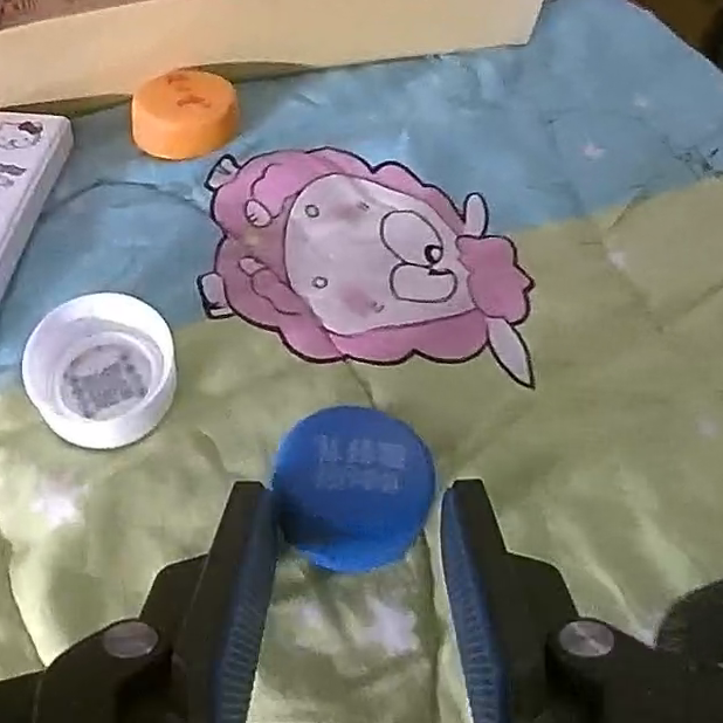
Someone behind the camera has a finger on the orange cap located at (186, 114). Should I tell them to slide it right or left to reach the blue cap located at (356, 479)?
Right.
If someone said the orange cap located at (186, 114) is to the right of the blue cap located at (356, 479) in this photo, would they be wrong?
Yes.
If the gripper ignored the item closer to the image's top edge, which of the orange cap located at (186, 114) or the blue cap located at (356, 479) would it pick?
The blue cap.
